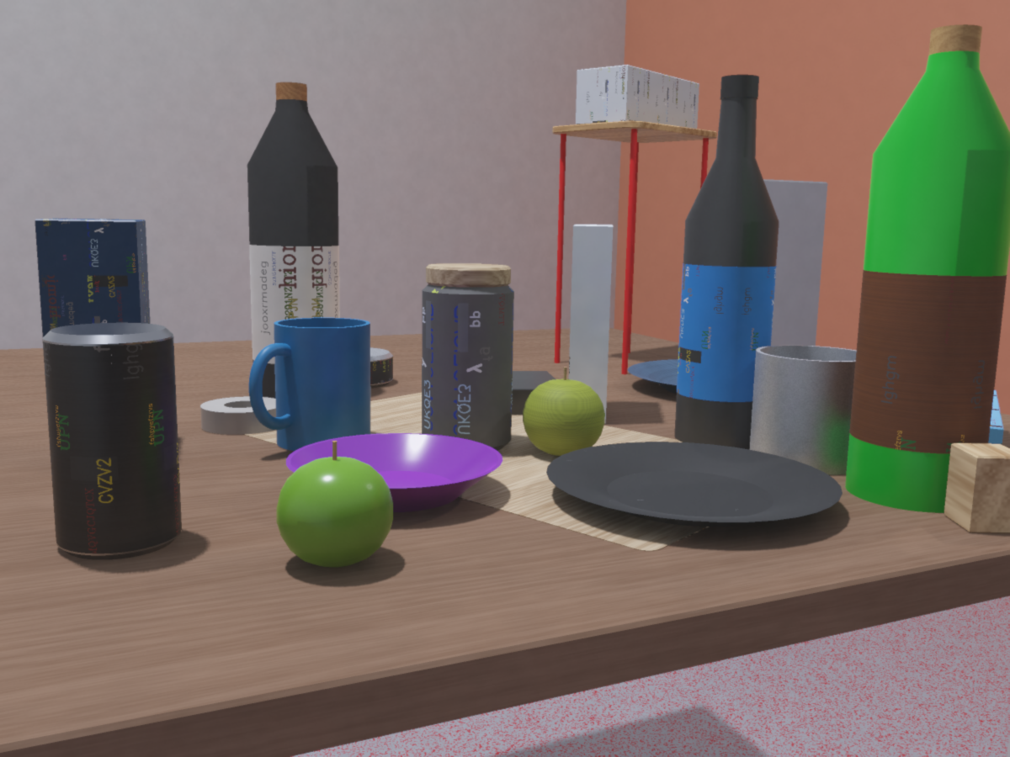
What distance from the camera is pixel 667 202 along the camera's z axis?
188.14 inches

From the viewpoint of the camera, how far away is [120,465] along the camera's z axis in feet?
1.611

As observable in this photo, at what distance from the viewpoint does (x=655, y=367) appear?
3.606ft

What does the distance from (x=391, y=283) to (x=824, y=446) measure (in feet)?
11.667

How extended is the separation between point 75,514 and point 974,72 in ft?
1.957

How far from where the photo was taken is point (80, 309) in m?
0.656

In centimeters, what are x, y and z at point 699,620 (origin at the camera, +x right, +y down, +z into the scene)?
(9.4, 11.7, 44.9)

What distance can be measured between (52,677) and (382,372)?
25.83 inches

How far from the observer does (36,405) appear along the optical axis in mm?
890

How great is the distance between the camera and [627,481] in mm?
653

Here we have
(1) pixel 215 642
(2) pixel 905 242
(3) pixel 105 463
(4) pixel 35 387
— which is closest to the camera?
(1) pixel 215 642

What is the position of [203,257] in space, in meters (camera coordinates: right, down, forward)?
(-1.155, -0.462, 3.554)

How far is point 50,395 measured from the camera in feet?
1.609

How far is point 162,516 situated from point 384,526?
128 mm

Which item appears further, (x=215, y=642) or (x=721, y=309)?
(x=721, y=309)

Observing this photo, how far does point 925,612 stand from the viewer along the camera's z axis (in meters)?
0.517

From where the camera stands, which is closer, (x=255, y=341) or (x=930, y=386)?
(x=930, y=386)
